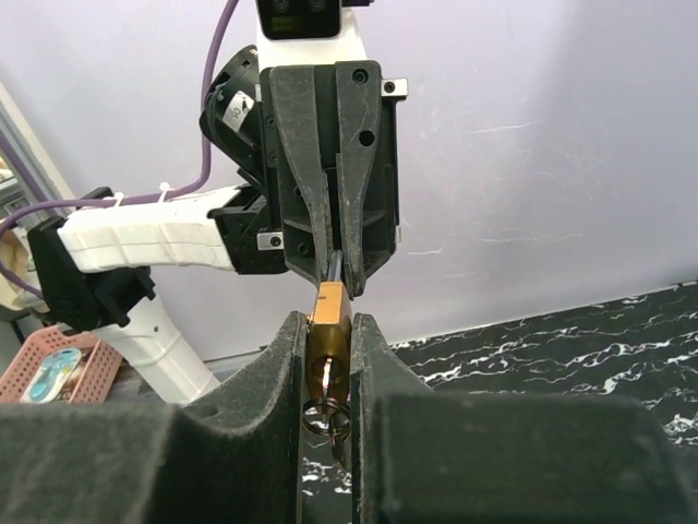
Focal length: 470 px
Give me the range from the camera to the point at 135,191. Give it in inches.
30.8 in

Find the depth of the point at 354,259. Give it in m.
0.193 m

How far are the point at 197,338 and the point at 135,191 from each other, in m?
0.317 m

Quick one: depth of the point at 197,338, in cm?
94.2 cm

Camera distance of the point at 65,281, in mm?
459 mm

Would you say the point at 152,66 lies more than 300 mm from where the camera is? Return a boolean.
true

